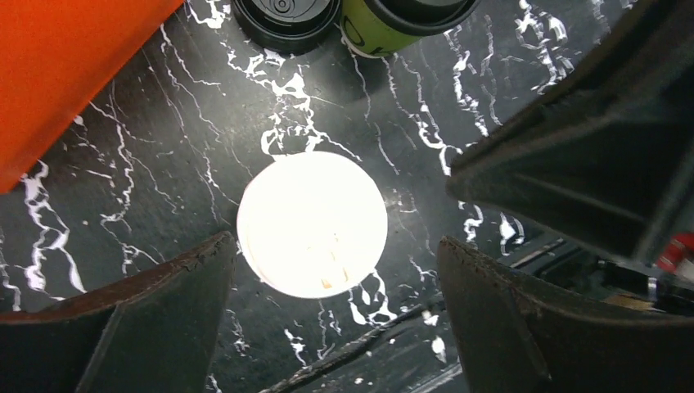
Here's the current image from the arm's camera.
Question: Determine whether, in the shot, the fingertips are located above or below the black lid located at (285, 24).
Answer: below

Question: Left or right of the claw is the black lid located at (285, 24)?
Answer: left

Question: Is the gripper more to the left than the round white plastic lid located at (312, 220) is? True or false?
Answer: false

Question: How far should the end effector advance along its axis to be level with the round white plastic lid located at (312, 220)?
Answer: about 38 mm

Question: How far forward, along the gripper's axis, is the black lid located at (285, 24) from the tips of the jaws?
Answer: about 190 mm

